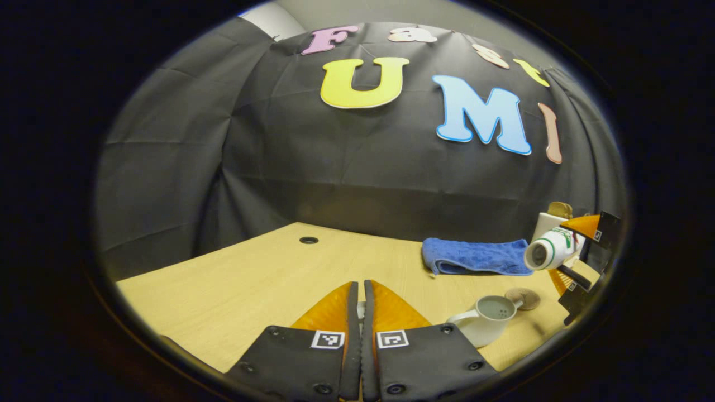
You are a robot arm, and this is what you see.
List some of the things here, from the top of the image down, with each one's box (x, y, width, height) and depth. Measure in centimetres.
1. yellow letter U: [321, 57, 88, 51]; 54.9 cm
2. blue towel: [422, 238, 111, 38]; 36.4 cm

